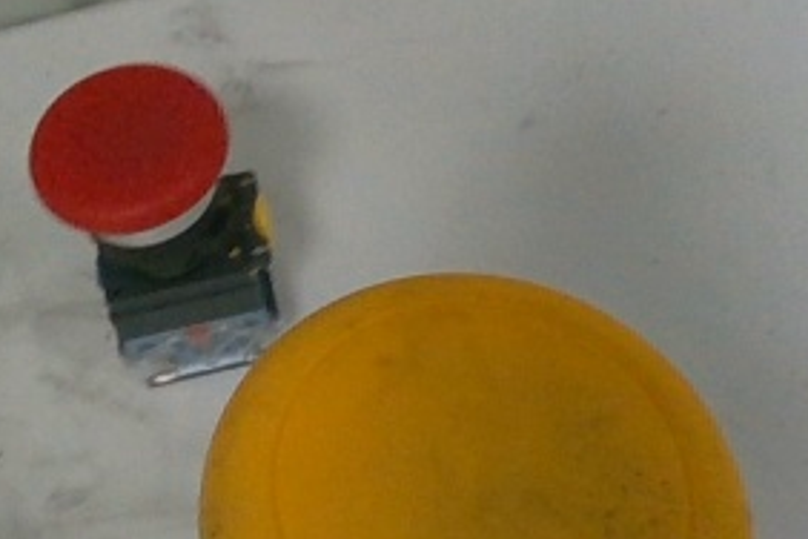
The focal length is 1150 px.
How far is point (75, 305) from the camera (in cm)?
28.2
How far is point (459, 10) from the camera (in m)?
0.315
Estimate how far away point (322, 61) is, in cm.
31.1
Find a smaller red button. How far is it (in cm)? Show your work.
Pixel: (127, 147)
Endpoints: (35, 186), (221, 112)
Apparent size = √((221 - 35)² + (186 - 112)²) = 200 px
Actual size ≈ 3.7 cm
Distance from the camera = focal length × actual size / apparent size = 1150 × 3.7 / 200 = 21.3 cm
